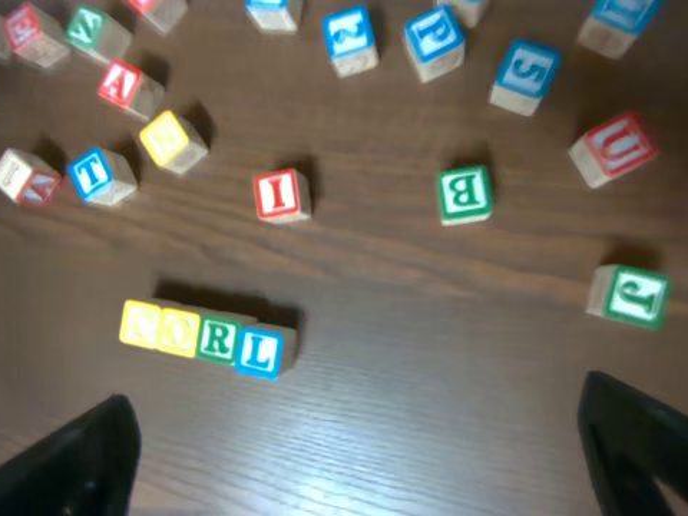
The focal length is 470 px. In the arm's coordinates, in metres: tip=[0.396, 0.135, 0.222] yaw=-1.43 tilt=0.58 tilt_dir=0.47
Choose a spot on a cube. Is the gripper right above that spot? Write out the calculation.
Cube: at (629, 291)
Going straight down, the gripper lands at: (414, 344)
Gap right in the image ≈ 0.124 m
Gap up in the image ≈ 0.035 m
Image right, in the arm's axes = (cos(yaw), sin(yaw)) = (cos(-1.43), sin(-1.43)) = (0.140, -0.990)
Image up, in the arm's axes = (-sin(yaw), cos(yaw)) = (0.990, 0.140)
Move = gap right · image right + gap up · image up = 0.124 · (0.140, -0.990) + 0.035 · (0.990, 0.140) = (0.052, -0.118) m
New position = tip + move = (0.396, 0.135) + (0.052, -0.118) = (0.448, 0.017) m
Length of the move = √(0.052² + (-0.118)²) = 0.129 m
Lined up (within 0.02 m)? 0.129 ≥ 0.02, so no
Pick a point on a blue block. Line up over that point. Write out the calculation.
Blue block: at (346, 23)
Going straight down, the gripper lands at: (414, 344)
Gap right in the image ≈ -0.039 m
Gap up in the image ≈ 0.210 m
Image right, in the arm's axes = (cos(yaw), sin(yaw)) = (cos(-1.43), sin(-1.43)) = (0.140, -0.990)
Image up, in the arm's axes = (-sin(yaw), cos(yaw)) = (0.990, 0.140)
Move = gap right · image right + gap up · image up = -0.039 · (0.140, -0.990) + 0.210 · (0.990, 0.140) = (0.202, 0.068) m
New position = tip + move = (0.396, 0.135) + (0.202, 0.068) = (0.598, 0.203) m
Length of the move = √(0.202² + 0.068²) = 0.213 m
Lined up before the move (within 0.02 m)? 0.213 ≥ 0.02, so no
